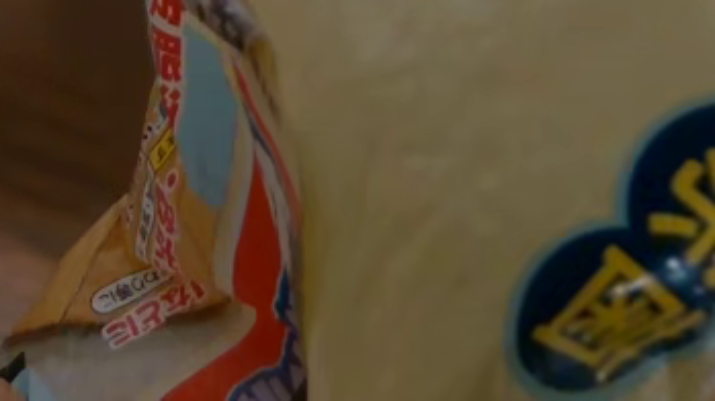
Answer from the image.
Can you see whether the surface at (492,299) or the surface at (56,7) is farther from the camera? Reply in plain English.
My answer is the surface at (56,7).
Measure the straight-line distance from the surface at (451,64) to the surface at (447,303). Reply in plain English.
That's roughly 2.3 cm.
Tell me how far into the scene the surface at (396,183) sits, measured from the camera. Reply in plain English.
6.5 cm or so.
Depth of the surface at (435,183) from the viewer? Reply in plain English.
About 6.4 cm from the camera.
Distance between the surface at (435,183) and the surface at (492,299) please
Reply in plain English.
The distance is about 1.2 cm.
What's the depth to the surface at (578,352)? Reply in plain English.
Approximately 6.3 cm.
